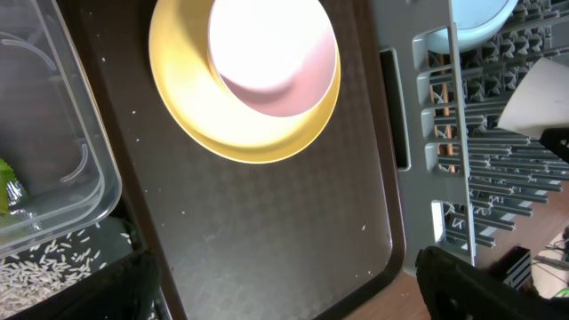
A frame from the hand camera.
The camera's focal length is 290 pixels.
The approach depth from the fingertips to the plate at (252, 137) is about 194 mm.
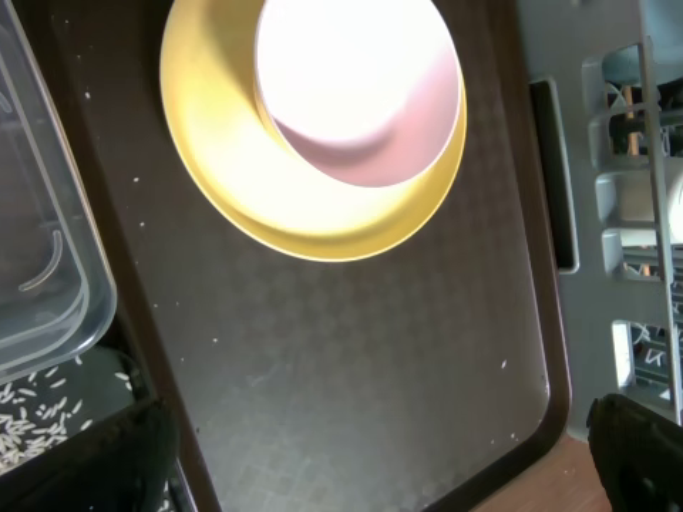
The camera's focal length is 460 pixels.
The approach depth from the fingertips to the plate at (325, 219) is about 194 mm.
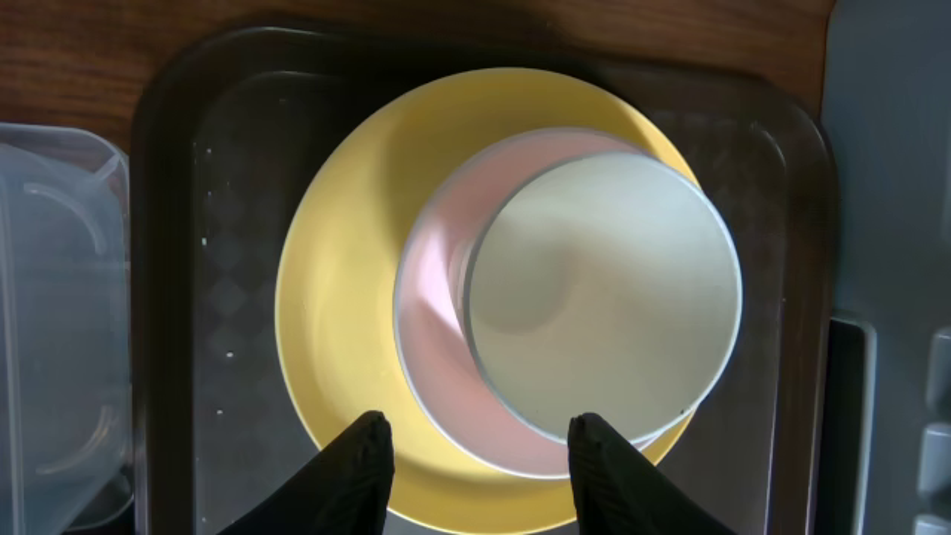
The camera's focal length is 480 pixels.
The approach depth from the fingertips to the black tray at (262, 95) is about 122 mm.
